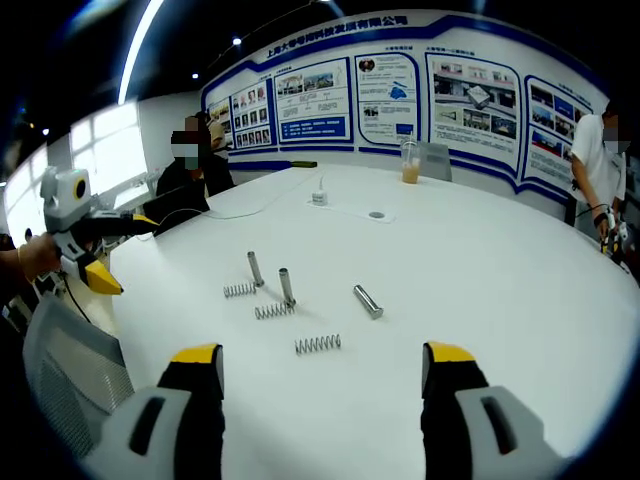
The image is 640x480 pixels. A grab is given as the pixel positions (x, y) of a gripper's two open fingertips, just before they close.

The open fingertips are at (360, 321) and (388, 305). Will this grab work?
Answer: Yes

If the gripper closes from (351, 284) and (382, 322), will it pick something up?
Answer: Yes

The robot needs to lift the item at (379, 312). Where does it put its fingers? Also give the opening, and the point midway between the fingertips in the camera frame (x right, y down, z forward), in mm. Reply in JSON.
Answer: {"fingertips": [[356, 306], [376, 298]], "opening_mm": 33, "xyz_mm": [58, 74, 274]}

